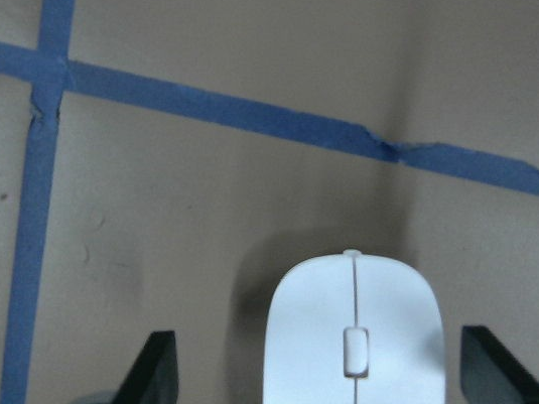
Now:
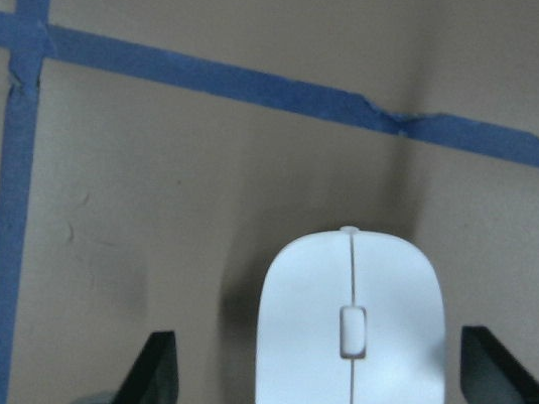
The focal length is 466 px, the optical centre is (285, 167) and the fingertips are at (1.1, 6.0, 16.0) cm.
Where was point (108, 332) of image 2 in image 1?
[121, 349]
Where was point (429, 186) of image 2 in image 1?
[428, 212]
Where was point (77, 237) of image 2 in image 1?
[92, 259]
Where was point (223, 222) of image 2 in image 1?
[231, 243]
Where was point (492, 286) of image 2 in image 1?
[490, 307]
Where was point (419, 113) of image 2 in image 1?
[418, 142]
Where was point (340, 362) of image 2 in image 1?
[343, 381]
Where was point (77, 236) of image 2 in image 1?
[92, 258]
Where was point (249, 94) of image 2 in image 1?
[256, 124]
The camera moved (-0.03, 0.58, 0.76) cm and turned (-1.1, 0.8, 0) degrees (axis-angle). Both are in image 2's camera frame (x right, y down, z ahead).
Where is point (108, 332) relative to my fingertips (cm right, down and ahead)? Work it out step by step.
In image 1: (121, 349)
Lens distortion: small
Without the rotation = (121, 349) rotated by (1.1, -0.8, 0) degrees = (115, 340)
Disparity in y = 340 - 332 = 8 px, too small to triangulate
Estimated depth ≈ 15.9 cm
Right of the camera = (x - centre x) × depth / focal length = (108 - 285) × 15.9 / 466 = -6.0 cm
Down from the camera = (y - centre y) × depth / focal length = (332 - 167) × 15.9 / 466 = 5.6 cm
Offset = (right, down, depth) - fingertips = (-6.0, 5.6, 15.9) - (1.1, 6.0, 16.0) = (-7.1, -0.4, -0.1) cm
If I closed now, would that point be between the fingertips? no
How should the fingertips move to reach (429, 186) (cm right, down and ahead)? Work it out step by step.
In image 1: (428, 212)
Lens distortion: small
Without the rotation = (428, 212) rotated by (1.1, -0.8, 0) degrees = (421, 203)
Disparity in y = 203 - 186 = 17 px
Pixels from centre = 203 - 167 = 36 px
Depth = (focal length × move down - pixels from centre × move ahead) / disparity = (466 × 0.58 - 36 × 0.76) / 17 = (270.28 - 27.36) / 17 = 242.92 / 17 = 14.3 cm
Right of the camera = (x - centre x) × depth / focal length = (429 - 285) × 14.3 / 466 = 4.4 cm
Down from the camera = (y - centre y) × depth / focal length = (186 - 167) × 14.3 / 466 = 0.6 cm
Offset = (right, down, depth) - fingertips = (4.4, 0.6, 14.3) - (1.1, 6.0, 16.0) = (3.3, -5.4, -1.7) cm
If I closed now, would that point be between the fingertips? no
